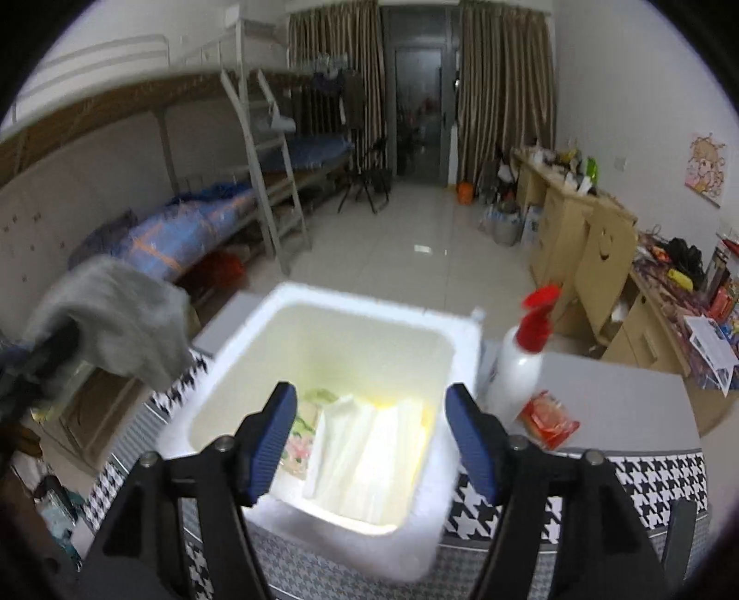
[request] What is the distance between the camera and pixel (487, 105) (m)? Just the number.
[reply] 2.410
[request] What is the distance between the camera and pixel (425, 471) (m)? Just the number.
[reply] 0.127
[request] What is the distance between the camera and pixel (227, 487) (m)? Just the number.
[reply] 0.055
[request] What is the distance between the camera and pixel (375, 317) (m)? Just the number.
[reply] 0.216
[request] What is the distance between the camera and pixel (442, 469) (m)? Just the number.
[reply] 0.126
